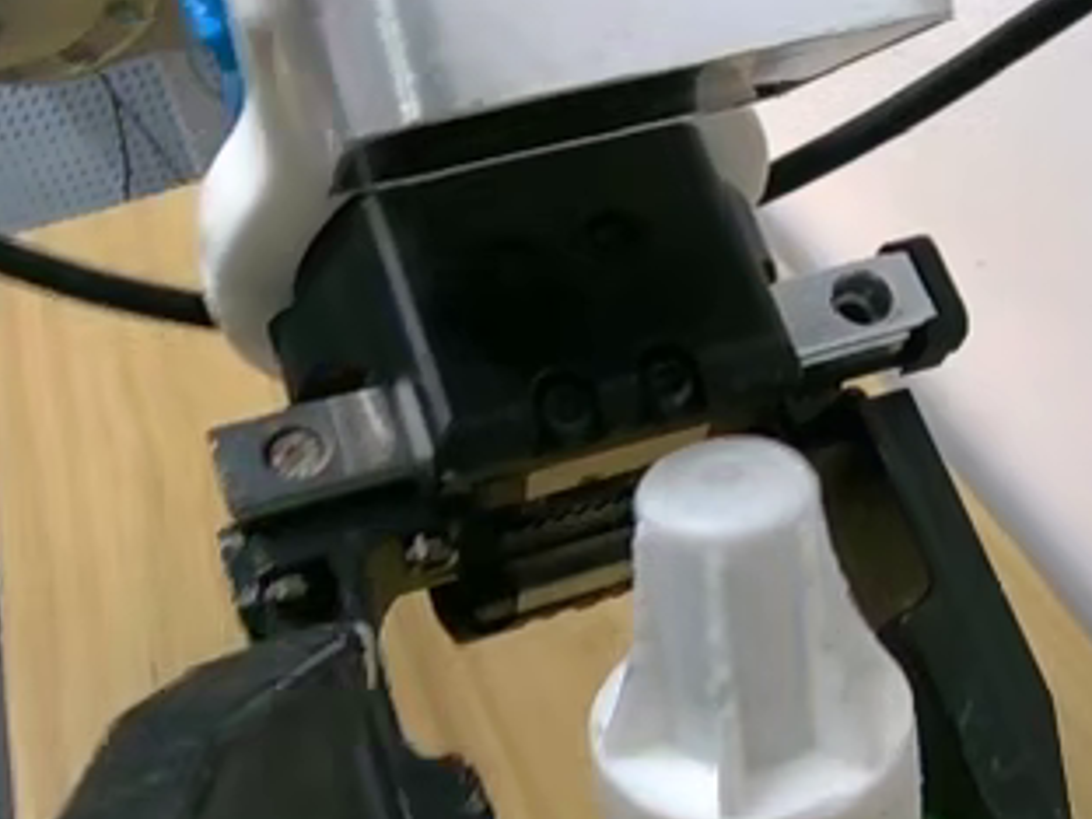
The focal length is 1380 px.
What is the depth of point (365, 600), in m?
0.133
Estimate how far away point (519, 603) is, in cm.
15.0
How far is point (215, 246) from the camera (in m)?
0.149
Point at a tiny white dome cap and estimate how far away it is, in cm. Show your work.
Pixel: (750, 729)
Edge pixels: (594, 736), (907, 697)
Size in the image = √((907 - 594)² + (736 - 697)²) = 315 px
True size ≈ 2.4 cm
Depth = focal length × true size / size in the image = 1380 × 2.4 / 315 = 10.5 cm
